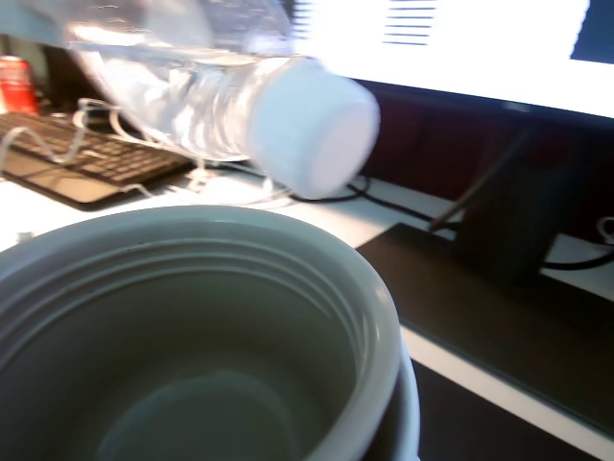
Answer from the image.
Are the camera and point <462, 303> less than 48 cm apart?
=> yes
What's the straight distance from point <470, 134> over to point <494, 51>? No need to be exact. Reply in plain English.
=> The distance separating point <470, 134> and point <494, 51> is roughly 28 cm.
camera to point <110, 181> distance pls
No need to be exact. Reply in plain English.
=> Point <110, 181> sits 37 cm from the camera.
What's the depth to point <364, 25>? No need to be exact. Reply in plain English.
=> The distance from the camera to point <364, 25> comes out to 26 cm.
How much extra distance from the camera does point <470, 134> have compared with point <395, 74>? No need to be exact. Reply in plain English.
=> Relative to the camera, point <470, 134> is deeper than point <395, 74> by 21 cm.
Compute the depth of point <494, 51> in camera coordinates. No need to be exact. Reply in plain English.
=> The distance from the camera to point <494, 51> is 20 cm.
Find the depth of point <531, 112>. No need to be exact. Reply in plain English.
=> The camera is separated from point <531, 112> by 19 cm.
